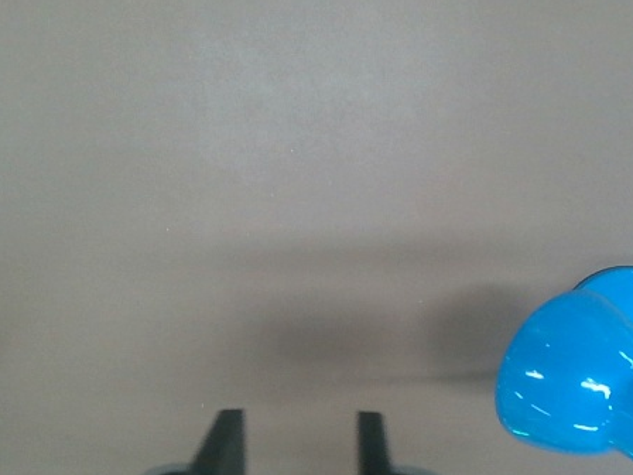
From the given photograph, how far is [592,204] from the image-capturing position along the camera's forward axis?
540 mm

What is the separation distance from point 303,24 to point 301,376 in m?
0.35

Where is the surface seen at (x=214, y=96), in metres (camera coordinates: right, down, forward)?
(-0.099, -0.136, 0.536)

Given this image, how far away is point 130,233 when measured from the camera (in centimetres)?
55.9

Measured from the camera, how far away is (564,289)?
1.818 feet

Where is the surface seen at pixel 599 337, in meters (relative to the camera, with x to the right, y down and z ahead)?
(0.178, 0.063, 0.334)

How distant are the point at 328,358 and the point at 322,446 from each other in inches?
3.94

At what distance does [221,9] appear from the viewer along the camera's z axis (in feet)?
1.72

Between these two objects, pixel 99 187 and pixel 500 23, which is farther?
pixel 99 187

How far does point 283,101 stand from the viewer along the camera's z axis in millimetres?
535

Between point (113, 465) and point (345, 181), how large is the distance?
39.7cm

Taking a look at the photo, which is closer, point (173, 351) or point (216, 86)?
point (216, 86)

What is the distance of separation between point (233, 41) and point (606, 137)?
0.38 m

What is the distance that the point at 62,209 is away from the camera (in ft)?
1.83

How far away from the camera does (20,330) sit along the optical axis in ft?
1.90

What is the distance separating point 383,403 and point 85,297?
1.083ft

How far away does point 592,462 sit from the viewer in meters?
0.58

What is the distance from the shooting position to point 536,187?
21.23 inches

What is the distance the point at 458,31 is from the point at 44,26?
0.40m

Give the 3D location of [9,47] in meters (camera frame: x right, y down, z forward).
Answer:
(-0.294, -0.182, 0.535)
